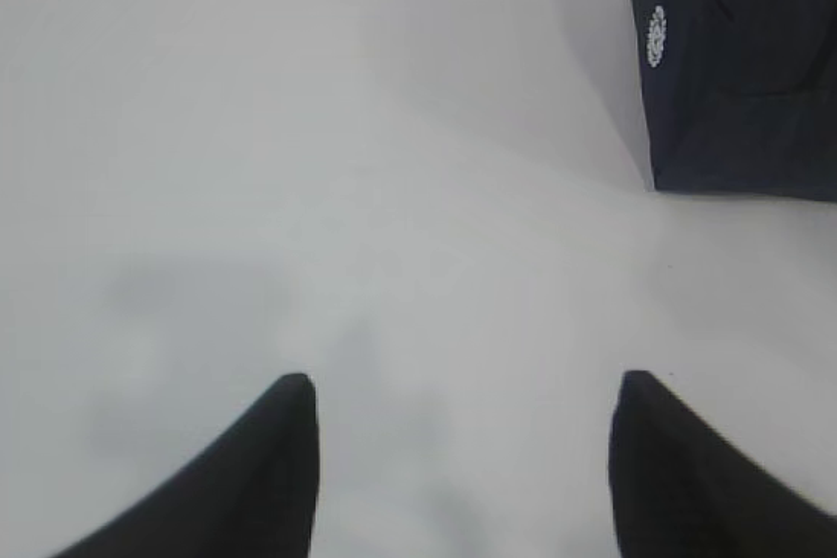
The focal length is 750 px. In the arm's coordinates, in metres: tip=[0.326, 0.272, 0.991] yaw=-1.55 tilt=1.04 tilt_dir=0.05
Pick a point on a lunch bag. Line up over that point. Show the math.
Lunch bag: at (775, 57)
Where the gripper would land: below the picture
Gap right in the picture ≈ 0.147 m
Gap up in the picture ≈ 0.241 m
Picture right, in the arm's axes = (cos(yaw), sin(yaw)) = (cos(-1.55), sin(-1.55)) = (0.021, -1.000)
Picture up, in the arm's axes = (-sin(yaw), cos(yaw)) = (1.000, 0.021)
Move = gap right × picture right + gap up × picture up = 0.147 × (0.021, -1.000) + 0.241 × (1.000, 0.021) = (0.244, -0.142) m
New position = tip + move = (0.326, 0.272) + (0.244, -0.142) = (0.570, 0.130) m
Distance to move = √(0.244² + (-0.142)²) = 0.282 m
Lined up before moving (within 0.02 m)? 0.282 ≥ 0.02, so no
